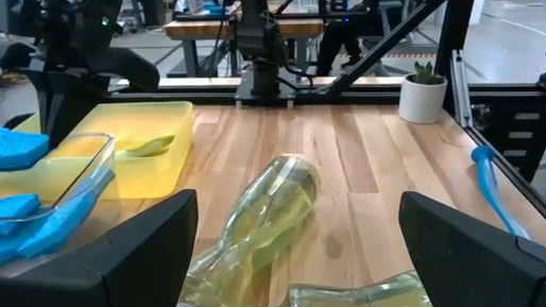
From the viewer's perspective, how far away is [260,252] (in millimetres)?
343

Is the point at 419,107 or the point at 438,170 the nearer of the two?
the point at 438,170

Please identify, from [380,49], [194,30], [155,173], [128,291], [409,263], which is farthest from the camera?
[194,30]

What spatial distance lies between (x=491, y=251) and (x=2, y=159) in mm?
372

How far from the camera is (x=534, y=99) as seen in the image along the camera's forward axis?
674mm

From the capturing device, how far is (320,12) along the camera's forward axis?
181.6cm

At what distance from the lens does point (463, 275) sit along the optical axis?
0.077 meters

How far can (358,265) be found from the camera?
0.354m

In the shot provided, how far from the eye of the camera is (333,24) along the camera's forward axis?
191.3cm

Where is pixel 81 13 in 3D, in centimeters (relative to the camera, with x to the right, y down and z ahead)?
(-19.1, -13.9, 33.8)

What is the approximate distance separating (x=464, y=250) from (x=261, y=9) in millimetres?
631

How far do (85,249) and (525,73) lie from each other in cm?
371.3

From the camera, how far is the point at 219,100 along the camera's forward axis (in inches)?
29.58

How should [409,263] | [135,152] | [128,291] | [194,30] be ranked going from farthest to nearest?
[194,30] > [135,152] > [409,263] > [128,291]

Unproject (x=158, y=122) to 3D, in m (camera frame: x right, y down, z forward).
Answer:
(-0.203, -0.055, 0.612)

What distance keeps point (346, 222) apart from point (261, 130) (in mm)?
280

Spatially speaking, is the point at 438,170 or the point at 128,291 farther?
the point at 438,170

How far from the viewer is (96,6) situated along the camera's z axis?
1.148 ft

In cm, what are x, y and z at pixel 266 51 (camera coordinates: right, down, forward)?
(-1.3, -19.8, 66.6)

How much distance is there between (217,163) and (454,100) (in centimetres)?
46.1

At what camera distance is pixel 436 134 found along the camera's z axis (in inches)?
23.58

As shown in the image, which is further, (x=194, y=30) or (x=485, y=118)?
(x=194, y=30)
